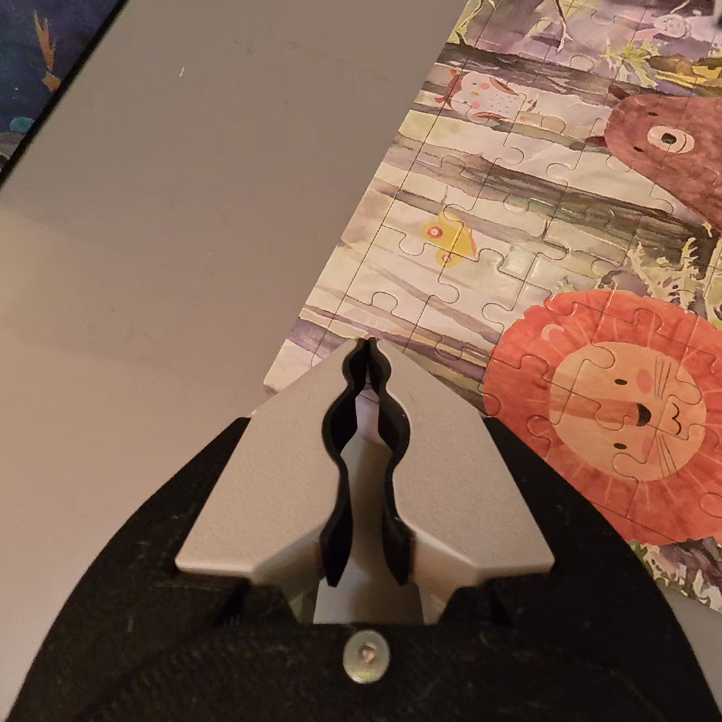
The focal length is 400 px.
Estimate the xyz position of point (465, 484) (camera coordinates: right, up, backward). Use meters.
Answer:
(0.021, -0.025, -0.077)

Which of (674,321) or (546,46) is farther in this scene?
(546,46)

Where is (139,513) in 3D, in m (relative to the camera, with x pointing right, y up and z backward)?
(-0.040, -0.028, -0.072)

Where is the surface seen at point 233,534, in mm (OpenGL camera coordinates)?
(-22, -31, -68)

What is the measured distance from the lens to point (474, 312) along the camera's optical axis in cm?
15.6

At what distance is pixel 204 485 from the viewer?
0.257 ft

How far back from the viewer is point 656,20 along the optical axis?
183 mm

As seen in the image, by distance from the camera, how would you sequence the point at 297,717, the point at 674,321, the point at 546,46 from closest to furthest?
the point at 297,717 → the point at 674,321 → the point at 546,46

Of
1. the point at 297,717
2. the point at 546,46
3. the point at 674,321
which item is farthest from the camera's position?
the point at 546,46

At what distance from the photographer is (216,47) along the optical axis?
8.02 inches

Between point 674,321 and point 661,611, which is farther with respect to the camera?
point 674,321

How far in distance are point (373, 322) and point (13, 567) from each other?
16.3cm

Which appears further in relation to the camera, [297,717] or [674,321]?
[674,321]

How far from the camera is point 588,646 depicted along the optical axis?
2.02 inches

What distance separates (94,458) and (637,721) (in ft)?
0.58

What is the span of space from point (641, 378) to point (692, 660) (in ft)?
0.38

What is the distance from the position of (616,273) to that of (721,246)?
0.04m

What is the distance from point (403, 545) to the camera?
2.75 inches

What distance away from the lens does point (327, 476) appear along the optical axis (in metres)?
0.08

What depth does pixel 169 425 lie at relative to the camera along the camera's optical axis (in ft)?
0.51

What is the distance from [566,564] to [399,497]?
0.03 meters

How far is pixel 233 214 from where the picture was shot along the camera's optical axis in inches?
7.02
